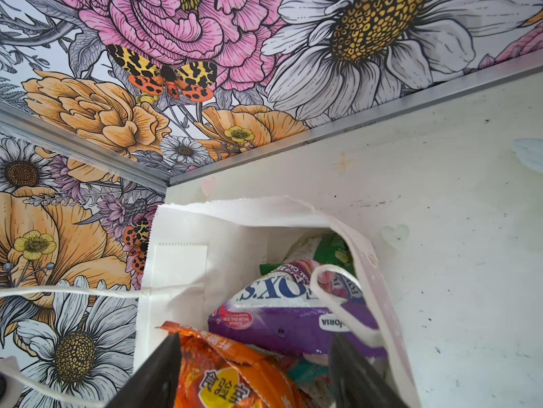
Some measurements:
The orange packet near (x=228, y=371) has a depth from the camera of 13.1 cm.
Measured from the camera, the closer of point (x=114, y=80) and point (x=366, y=23) is point (x=366, y=23).
In this image, the depth of point (x=486, y=171) is roughly 29.7 cm.
